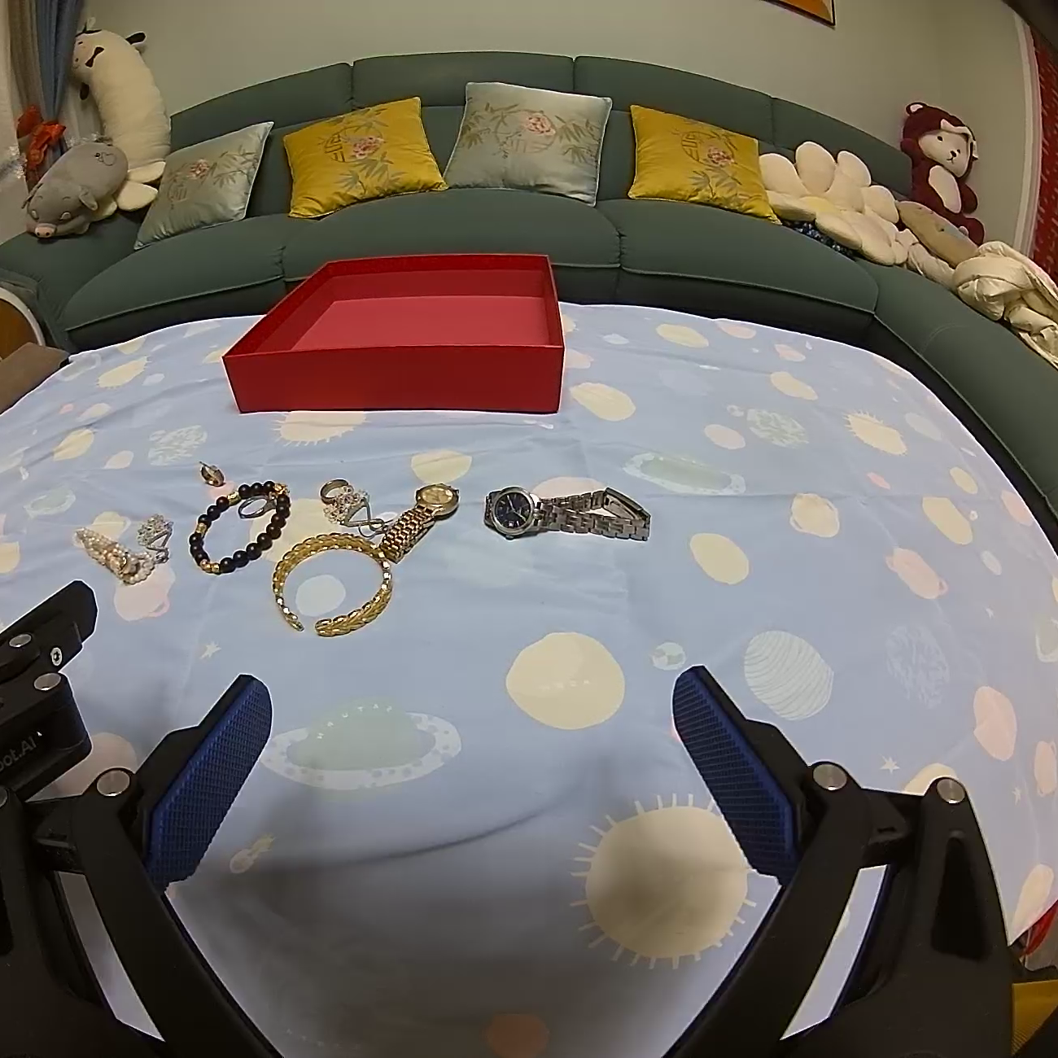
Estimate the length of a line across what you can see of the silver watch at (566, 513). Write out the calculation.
Physical size ~ 8.9 cm
Edges: (484, 512), (648, 514)
Size in the image = sqrt((648 - 484)**2 + (514 - 512)**2) = 164 px
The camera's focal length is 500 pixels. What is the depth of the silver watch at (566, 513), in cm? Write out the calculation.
Depth = focal length * physical size / size in the image = 500 * 8.9 / 164 = 27.1 cm
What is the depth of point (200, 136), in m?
1.18
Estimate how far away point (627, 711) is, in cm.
18.1
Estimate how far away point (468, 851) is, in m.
0.15
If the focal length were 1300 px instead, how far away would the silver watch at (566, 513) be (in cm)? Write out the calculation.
Depth = focal length * physical size / size in the image = 1300 * 8.9 / 164 = 70.5 cm
